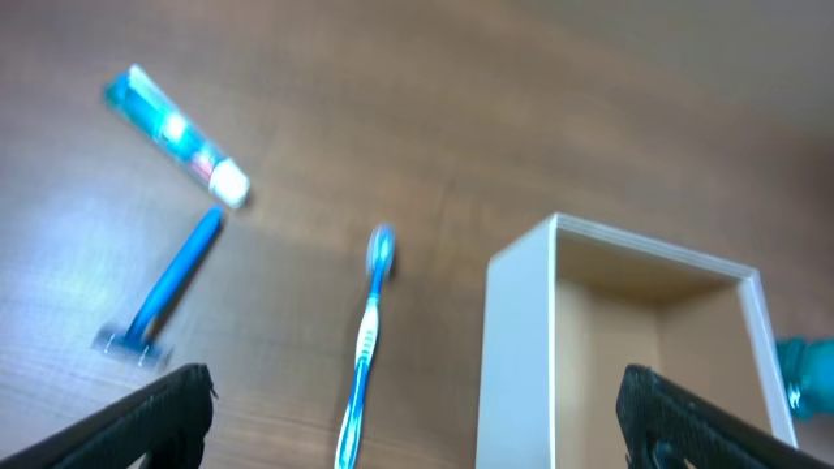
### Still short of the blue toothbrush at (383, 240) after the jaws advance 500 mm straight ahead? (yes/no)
No.

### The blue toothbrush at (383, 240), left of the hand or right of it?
Left.

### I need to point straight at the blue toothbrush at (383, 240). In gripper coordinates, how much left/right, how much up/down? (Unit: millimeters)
26 mm left, 79 mm down.

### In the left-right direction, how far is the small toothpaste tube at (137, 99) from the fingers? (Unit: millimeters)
220 mm left.

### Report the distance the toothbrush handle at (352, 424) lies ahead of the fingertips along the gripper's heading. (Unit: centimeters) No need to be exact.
Around 13 cm.

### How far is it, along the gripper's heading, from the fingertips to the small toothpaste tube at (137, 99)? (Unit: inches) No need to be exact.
Around 11 in.

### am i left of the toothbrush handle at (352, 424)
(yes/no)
No.

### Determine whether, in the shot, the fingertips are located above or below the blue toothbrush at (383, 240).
Below.

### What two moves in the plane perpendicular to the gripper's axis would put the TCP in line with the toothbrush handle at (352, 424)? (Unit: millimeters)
44 mm left, 173 mm down.

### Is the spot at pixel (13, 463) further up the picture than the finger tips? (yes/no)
No.

